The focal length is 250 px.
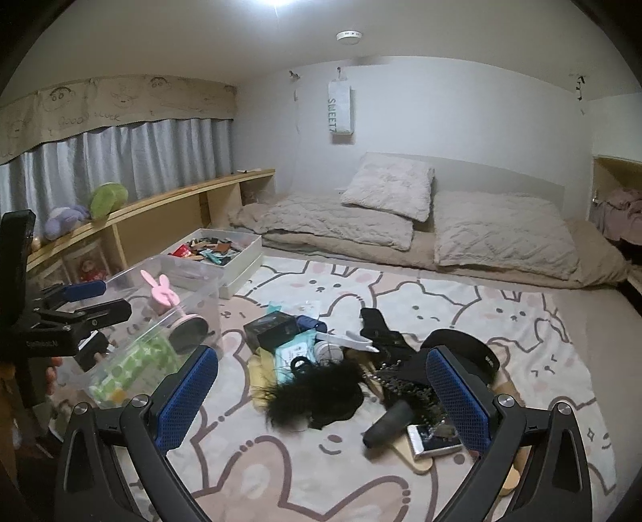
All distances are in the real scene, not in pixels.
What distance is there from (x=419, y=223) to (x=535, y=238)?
523 mm

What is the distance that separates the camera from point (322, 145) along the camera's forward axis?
4.094ft

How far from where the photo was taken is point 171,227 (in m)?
1.070

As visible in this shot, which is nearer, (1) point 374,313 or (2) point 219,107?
(1) point 374,313

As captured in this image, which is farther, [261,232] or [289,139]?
[289,139]

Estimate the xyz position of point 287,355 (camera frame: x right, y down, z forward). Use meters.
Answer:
(-0.074, 0.162, 0.494)

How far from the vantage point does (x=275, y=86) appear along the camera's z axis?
3.758 feet

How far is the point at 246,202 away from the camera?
1.508 m

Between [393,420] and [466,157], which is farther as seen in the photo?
[466,157]

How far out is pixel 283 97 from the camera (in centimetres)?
117.2

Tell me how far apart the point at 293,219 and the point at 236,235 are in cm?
25.0

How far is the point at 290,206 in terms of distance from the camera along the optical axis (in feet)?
3.490

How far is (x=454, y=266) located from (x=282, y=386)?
739 millimetres

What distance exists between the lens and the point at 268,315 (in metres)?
0.609

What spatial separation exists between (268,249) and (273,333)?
0.609 metres

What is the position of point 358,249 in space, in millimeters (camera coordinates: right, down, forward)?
(135, -104, 949)

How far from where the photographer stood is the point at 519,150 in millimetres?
836
